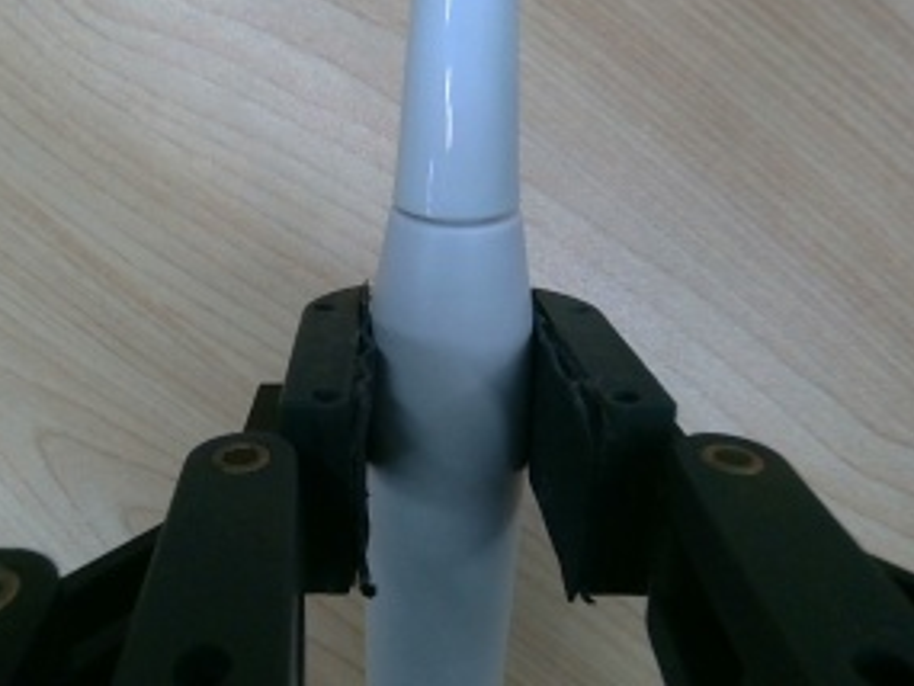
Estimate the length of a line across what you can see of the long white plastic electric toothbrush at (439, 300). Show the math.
Actual size ≈ 2.0 cm
Endpoints: (373, 300), (530, 302)
Apparent size = √((530 - 373)² + (302 - 300)²) = 157 px
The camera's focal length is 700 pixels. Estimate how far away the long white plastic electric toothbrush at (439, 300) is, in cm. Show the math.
Depth = focal length · actual size / apparent size = 700 · 2.0 / 157 = 8.9 cm
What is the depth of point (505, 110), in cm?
8.0
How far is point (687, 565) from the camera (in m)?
0.068
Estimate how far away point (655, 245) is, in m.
0.165
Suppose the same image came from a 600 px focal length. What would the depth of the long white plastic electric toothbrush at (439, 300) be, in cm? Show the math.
Depth = focal length · actual size / apparent size = 600 · 2.0 / 157 = 7.6 cm
